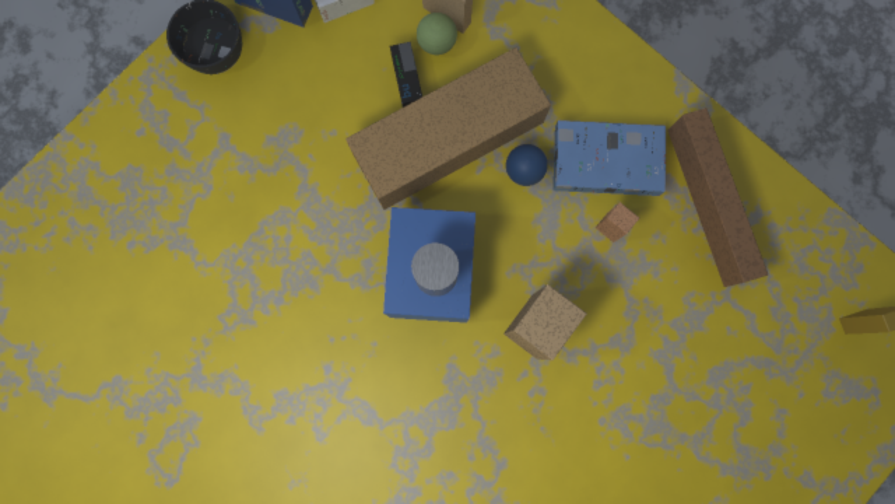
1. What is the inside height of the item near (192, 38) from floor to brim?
0.025m
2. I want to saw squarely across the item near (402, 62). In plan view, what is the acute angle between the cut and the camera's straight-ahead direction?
78°
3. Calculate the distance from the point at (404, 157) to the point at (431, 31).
0.130m
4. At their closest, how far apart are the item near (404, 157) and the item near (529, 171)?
0.012m
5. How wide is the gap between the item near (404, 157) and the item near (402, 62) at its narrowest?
0.007m
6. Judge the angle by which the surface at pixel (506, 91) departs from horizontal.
0°
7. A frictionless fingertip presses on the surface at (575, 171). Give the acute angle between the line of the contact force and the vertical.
0°
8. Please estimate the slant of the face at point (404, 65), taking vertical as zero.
90°
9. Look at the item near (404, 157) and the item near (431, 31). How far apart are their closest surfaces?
0.041m
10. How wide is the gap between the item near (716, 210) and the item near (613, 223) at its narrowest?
0.071m
